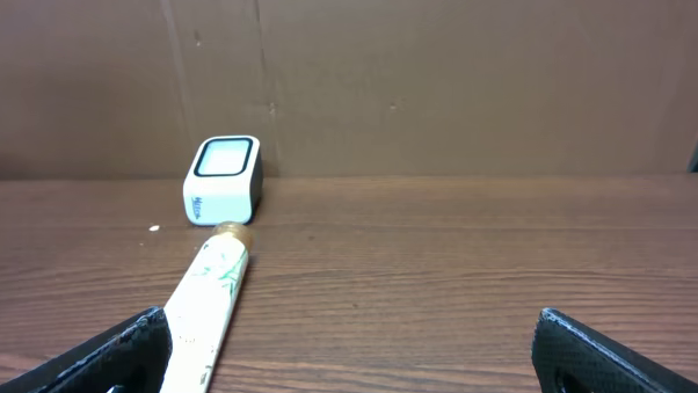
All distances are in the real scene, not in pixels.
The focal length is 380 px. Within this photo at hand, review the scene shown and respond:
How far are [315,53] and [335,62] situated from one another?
0.032 m

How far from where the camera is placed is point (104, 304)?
38.3 cm

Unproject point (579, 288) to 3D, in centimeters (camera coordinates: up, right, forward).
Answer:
(-9.1, 22.8, 37.0)

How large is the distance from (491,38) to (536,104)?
0.409ft

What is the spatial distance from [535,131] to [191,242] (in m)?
0.530

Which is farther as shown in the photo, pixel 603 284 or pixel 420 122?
pixel 420 122

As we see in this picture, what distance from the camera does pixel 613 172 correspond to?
0.606 meters

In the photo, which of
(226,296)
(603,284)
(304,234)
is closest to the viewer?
(226,296)

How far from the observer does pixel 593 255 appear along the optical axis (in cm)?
41.7

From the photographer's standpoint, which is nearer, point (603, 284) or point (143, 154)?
point (603, 284)

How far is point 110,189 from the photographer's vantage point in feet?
2.128

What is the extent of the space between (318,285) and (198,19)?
1.437 ft

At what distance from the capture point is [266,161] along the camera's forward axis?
25.73 inches

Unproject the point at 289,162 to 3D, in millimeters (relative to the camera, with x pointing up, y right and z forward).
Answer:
(58, -103, 651)

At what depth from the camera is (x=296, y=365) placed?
30.7cm

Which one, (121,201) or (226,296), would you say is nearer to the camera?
(226,296)

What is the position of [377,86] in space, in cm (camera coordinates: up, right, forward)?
(17.0, 4.4, 57.8)

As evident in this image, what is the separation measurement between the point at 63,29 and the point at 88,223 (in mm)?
311

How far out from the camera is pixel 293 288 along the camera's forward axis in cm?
39.3

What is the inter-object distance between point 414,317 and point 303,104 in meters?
0.386

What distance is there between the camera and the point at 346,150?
24.85 inches

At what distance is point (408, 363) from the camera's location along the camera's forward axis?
0.997ft

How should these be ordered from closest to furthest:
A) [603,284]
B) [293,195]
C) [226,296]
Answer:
[226,296], [603,284], [293,195]
